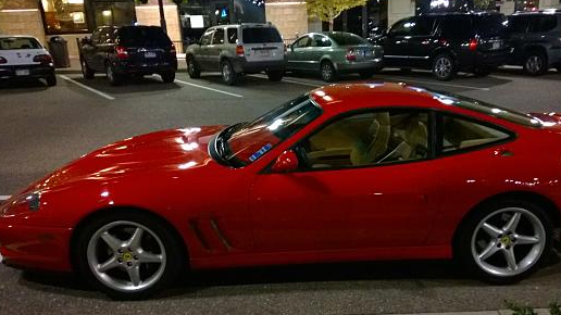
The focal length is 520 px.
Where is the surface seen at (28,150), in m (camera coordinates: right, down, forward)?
(-3.93, -0.11, 8.27)

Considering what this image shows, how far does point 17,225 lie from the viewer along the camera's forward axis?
11.9 ft

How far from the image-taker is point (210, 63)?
52.3 ft

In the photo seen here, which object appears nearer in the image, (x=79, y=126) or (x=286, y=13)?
(x=79, y=126)

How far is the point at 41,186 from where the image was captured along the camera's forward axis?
12.7 ft

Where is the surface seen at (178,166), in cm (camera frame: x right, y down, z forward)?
(-72, 7, 369)

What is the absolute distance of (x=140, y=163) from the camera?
3.84 m

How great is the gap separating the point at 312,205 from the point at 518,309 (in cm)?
156

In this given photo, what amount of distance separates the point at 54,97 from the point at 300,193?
474 inches

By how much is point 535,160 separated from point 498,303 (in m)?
1.02

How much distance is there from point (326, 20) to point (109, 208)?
2276cm

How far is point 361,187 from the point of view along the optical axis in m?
3.47

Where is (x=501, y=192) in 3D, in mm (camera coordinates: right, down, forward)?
(1519, 242, 3472)

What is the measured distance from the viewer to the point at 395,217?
3513mm

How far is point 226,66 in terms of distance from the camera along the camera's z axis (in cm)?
1519

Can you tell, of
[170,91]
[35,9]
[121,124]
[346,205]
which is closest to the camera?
[346,205]

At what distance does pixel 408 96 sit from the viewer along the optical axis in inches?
151

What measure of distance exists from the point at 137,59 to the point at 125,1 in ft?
37.0

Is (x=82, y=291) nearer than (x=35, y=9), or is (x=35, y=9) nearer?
(x=82, y=291)

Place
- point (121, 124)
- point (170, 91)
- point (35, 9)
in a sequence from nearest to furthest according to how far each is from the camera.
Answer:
point (121, 124), point (170, 91), point (35, 9)

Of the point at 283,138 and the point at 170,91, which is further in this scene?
the point at 170,91

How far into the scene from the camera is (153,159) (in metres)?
3.90

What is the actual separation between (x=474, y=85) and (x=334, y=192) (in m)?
11.4
